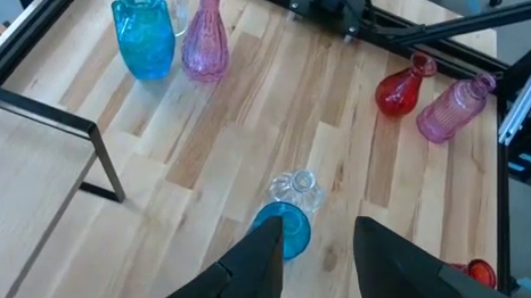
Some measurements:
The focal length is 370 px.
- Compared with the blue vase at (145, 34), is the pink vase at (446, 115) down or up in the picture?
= down
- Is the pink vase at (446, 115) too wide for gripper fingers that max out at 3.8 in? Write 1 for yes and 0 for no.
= 0
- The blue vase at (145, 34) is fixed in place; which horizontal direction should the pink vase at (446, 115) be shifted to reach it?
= left
